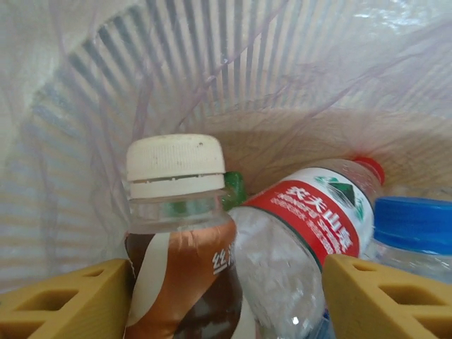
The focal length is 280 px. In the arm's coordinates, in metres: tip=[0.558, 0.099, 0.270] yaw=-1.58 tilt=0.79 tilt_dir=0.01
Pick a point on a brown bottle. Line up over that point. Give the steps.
Brown bottle: at (187, 296)
Spot straight below the gripper: (225, 268)
Error right in the image ≈ -0.010 m
Error up in the image ≈ -0.007 m
Image right, in the arm's axes = (cos(yaw), sin(yaw)) = (cos(-1.58), sin(-1.58)) = (-0.009, -1.000)
Image up, in the arm's axes = (-sin(yaw), cos(yaw)) = (1.000, -0.009)
Move = error right × image right + error up × image up = -0.010 × (-0.009, -1.000) + (-0.007) × (1.000, -0.009) = (-0.007, 0.010) m
Goal = tip + move = (0.558, 0.099) + (-0.007, 0.010) = (0.551, 0.109) m
Length of the move = √((-0.007)² + 0.010²) = 0.012 m
Lined up already (within 0.02 m)? 0.012 < 0.02, so yes
